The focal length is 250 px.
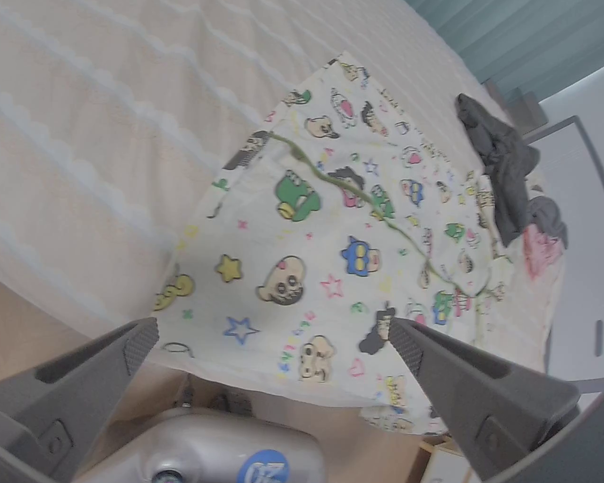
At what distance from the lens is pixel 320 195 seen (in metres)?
0.235

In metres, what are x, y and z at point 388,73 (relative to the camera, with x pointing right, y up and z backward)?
(0.184, 0.327, -0.410)

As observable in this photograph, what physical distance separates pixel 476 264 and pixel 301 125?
391mm

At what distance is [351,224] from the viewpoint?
25.8 centimetres

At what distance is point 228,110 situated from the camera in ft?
0.682

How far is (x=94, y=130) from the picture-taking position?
0.139 metres

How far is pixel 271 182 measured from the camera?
0.208 metres

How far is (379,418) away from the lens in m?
0.289

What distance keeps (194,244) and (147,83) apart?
0.156 metres

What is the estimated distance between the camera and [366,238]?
0.882ft

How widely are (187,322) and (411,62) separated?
2.363 feet

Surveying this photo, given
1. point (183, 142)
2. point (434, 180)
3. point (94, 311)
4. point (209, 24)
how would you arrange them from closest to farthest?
1. point (94, 311)
2. point (183, 142)
3. point (209, 24)
4. point (434, 180)

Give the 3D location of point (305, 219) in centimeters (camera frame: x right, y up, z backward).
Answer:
(0.3, 2.0, -22.4)

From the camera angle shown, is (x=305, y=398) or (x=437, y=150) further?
(x=437, y=150)

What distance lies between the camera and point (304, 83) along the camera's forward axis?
268 mm

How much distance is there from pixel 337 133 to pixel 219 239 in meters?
0.192

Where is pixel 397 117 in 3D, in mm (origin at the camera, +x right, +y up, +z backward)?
(166, 202, -369)

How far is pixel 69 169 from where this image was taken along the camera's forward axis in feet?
0.419

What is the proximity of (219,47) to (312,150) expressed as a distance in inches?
6.46

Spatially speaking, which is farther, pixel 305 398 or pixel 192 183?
pixel 305 398

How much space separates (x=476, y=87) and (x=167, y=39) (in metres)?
1.309

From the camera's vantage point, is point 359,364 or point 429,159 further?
point 429,159

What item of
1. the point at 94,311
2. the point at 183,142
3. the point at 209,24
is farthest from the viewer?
the point at 209,24
